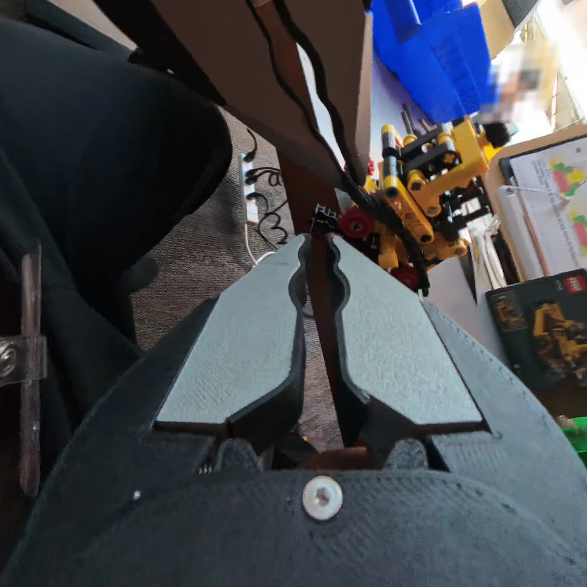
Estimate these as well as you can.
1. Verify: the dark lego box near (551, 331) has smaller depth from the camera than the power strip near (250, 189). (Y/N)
Y
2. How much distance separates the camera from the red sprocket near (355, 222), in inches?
roughly 6.1 inches
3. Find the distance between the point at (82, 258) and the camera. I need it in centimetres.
roughly 26.1 centimetres
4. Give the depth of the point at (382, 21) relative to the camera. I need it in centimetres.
roughly 34.1 centimetres
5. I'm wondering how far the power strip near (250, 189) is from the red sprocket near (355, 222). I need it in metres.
roughly 1.087 metres
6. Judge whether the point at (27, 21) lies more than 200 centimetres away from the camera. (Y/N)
N
